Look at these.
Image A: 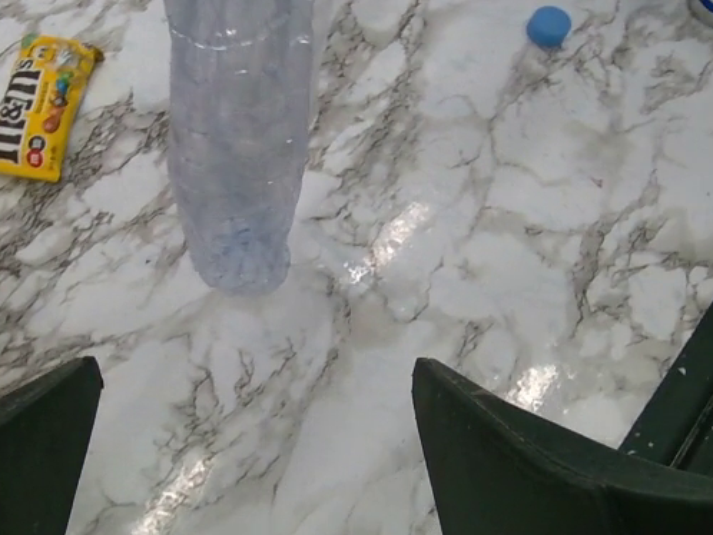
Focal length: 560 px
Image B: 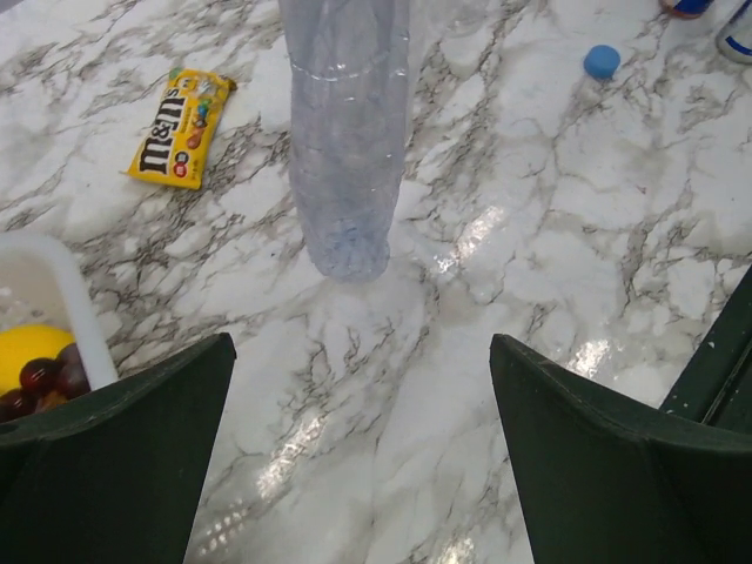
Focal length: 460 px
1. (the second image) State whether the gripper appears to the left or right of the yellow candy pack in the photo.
right
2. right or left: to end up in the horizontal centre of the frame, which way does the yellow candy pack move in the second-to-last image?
right
